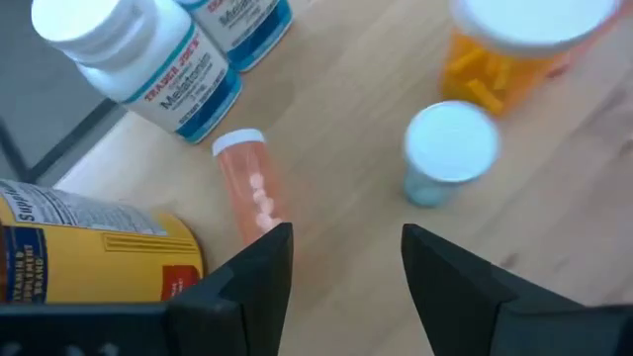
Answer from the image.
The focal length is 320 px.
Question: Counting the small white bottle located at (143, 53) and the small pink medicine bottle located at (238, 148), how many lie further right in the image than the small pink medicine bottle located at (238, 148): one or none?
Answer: none

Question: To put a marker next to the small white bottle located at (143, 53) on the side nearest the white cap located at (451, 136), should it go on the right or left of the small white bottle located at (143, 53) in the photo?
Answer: right

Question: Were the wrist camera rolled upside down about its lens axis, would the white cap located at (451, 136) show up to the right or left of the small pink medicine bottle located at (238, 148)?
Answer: left

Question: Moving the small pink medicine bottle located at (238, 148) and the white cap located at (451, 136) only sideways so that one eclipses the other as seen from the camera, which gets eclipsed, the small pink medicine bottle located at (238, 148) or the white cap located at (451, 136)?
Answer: the small pink medicine bottle

